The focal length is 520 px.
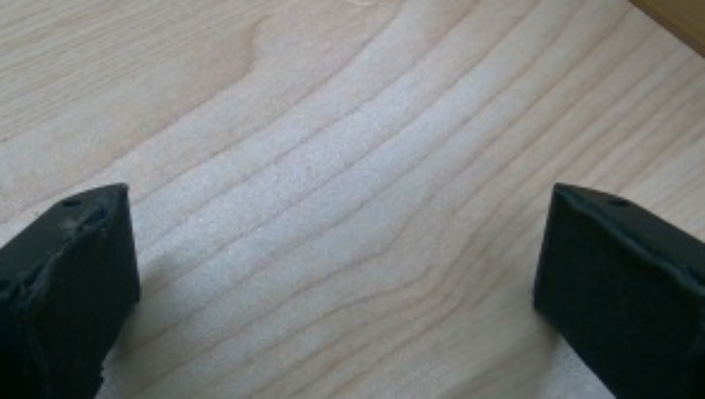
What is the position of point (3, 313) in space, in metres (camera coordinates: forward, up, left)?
(0.055, -0.013, 0.040)

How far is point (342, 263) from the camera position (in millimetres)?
103

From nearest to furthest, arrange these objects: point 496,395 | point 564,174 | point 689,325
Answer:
point 689,325 < point 496,395 < point 564,174

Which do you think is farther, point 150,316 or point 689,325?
point 150,316

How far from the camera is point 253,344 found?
0.308ft

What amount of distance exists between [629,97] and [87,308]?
12.5cm

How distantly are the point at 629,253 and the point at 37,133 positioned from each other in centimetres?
11.5

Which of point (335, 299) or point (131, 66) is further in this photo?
point (131, 66)

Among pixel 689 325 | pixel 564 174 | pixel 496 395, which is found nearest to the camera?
pixel 689 325

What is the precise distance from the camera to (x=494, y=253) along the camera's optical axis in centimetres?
10.8

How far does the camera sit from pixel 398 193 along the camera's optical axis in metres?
0.112

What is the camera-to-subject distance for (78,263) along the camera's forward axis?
6.8 centimetres

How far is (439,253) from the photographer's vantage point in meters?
0.106

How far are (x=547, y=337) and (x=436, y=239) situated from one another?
0.091 feet

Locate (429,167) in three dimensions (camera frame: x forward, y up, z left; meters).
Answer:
(0.116, 0.007, -0.016)

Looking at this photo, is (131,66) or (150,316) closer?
(150,316)

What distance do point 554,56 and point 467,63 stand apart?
22 mm

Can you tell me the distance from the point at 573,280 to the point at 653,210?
44 mm

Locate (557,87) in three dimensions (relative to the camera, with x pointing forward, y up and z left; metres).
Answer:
(0.130, 0.026, -0.048)

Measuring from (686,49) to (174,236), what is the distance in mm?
131

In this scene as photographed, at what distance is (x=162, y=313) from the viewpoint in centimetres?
9.5

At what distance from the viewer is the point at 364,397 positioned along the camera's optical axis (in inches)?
3.61

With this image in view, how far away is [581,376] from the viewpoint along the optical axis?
0.098m
